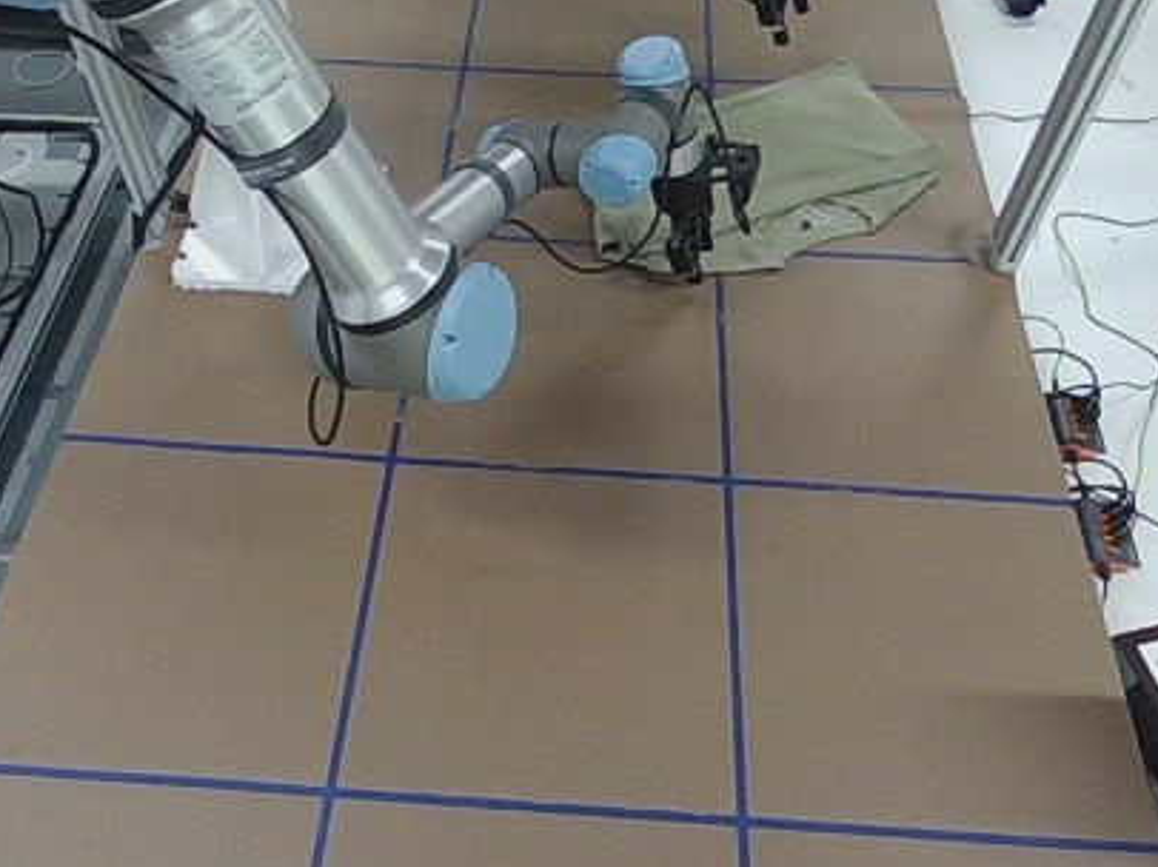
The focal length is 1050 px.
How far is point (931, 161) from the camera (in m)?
1.556
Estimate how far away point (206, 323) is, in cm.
139.1
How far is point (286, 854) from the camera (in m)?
0.993
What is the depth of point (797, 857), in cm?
98.9
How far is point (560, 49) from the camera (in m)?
1.764
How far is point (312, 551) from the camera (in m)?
1.184
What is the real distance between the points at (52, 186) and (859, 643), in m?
2.365
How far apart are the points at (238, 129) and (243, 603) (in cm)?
57.7
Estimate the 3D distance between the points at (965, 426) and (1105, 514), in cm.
20.4
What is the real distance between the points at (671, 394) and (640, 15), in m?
0.857
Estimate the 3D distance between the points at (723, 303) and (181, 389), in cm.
71.3
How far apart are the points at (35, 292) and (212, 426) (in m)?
1.443
